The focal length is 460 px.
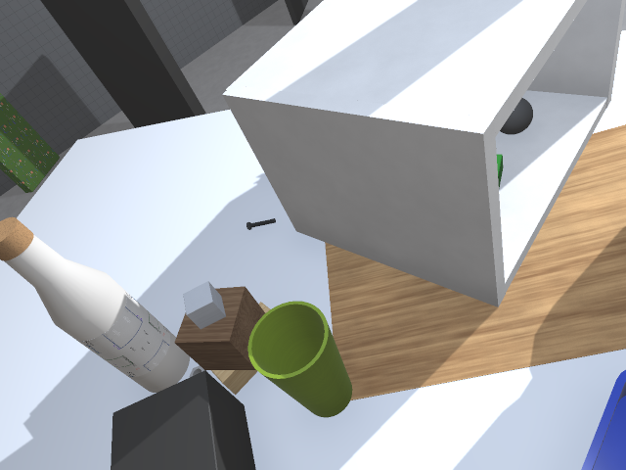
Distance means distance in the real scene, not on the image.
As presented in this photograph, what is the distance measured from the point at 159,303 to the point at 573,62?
56.7cm

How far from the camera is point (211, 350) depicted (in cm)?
41.5

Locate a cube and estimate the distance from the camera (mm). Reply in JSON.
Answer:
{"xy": [223, 334], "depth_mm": 402}

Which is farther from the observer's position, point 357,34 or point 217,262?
point 217,262

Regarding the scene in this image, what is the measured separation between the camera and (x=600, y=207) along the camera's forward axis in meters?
0.462

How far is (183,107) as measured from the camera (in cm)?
170.1

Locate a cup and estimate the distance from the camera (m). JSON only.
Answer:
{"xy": [293, 349], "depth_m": 0.410}

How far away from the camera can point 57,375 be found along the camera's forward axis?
1.833ft

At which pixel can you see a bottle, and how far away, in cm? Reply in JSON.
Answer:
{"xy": [95, 310], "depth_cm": 39.8}

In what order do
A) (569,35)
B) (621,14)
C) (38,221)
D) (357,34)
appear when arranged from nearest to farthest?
(357,34)
(621,14)
(569,35)
(38,221)

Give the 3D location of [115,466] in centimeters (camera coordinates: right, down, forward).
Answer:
(-15.4, 18.1, 36.2)

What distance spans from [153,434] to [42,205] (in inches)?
25.43

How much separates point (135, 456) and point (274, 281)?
0.770ft

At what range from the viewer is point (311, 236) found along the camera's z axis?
56.6cm

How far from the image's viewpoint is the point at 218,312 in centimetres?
40.8

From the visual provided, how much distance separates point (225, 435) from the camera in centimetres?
37.5

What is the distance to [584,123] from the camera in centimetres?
51.9

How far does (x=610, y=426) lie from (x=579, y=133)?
316 millimetres

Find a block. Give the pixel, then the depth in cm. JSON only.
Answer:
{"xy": [203, 305], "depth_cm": 39.7}

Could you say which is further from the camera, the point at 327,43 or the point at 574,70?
the point at 574,70

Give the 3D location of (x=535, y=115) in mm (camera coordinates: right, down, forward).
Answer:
(266, -143, 554)
